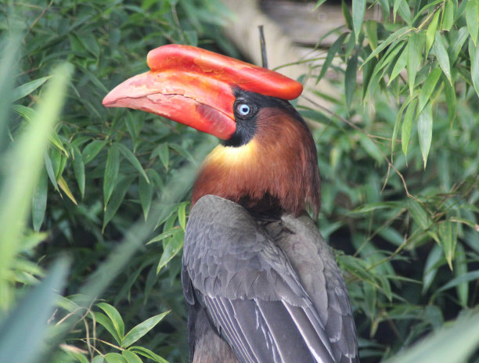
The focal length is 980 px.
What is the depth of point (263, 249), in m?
1.217
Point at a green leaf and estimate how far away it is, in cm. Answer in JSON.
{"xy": [425, 131], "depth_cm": 119.6}
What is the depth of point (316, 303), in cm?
121.5
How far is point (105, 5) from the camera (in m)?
1.526
